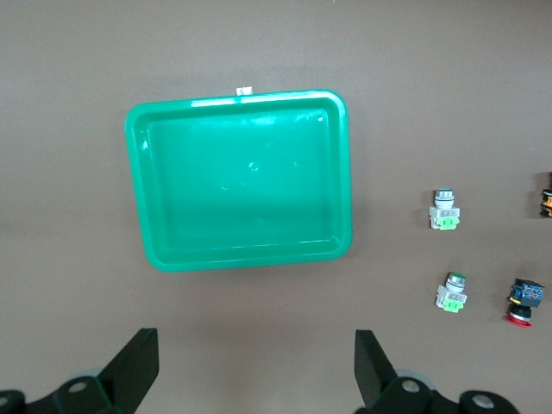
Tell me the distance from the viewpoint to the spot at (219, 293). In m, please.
0.578 metres

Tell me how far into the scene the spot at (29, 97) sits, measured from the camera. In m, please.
0.505 metres

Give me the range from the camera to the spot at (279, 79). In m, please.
0.507 metres

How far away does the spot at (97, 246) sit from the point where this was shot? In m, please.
0.557 metres

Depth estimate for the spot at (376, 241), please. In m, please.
0.565 metres

